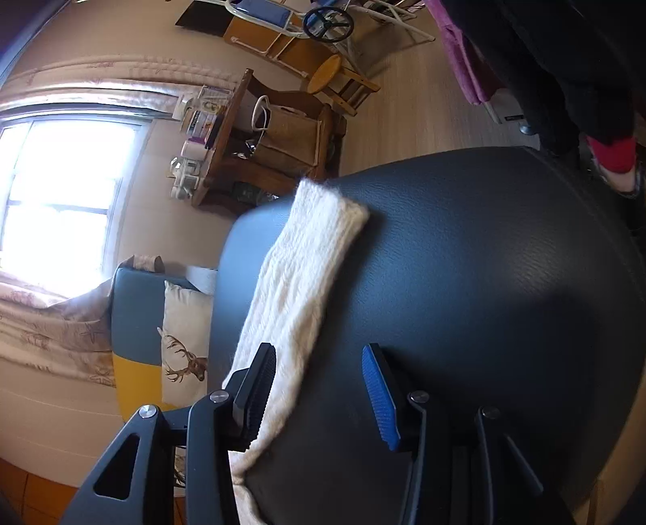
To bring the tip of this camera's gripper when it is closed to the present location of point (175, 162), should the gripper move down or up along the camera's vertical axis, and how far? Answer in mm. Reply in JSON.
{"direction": "up", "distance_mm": 579}

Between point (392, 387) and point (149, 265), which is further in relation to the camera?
point (149, 265)

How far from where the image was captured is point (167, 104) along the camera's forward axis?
31.61 inches

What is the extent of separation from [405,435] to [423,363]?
0.051m

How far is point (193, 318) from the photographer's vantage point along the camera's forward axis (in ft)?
2.608

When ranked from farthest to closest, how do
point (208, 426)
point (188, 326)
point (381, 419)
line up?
point (188, 326)
point (381, 419)
point (208, 426)

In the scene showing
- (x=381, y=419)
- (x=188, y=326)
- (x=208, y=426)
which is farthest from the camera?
(x=188, y=326)

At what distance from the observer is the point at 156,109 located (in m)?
0.815

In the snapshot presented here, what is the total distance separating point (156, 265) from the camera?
0.906 m

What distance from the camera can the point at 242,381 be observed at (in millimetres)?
83

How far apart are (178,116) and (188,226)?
0.573 metres

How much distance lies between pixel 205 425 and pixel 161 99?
4.586 feet

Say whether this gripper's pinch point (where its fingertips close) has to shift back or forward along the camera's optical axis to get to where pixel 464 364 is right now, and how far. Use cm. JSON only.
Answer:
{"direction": "back", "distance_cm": 4.3}

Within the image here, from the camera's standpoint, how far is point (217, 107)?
0.739 metres

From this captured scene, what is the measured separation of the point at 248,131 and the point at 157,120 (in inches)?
28.99

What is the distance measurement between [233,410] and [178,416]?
0.021 meters

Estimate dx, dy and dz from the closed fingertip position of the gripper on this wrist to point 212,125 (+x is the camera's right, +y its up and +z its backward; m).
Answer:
(-0.420, 0.627, -0.622)

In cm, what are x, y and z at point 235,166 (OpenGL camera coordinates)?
(-31.7, 41.5, -80.8)

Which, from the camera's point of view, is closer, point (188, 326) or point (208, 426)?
point (208, 426)

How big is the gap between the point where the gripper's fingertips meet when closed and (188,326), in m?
0.821

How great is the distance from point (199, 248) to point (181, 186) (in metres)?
0.345

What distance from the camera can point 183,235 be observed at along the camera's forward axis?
1121mm

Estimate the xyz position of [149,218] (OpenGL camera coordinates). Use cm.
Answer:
(-87.8, 31.4, -101.9)

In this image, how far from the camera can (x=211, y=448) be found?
0.156ft

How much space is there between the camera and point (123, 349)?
0.786 metres

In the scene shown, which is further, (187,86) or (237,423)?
(187,86)

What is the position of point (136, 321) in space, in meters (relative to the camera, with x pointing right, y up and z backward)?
(-0.770, -0.175, -0.814)
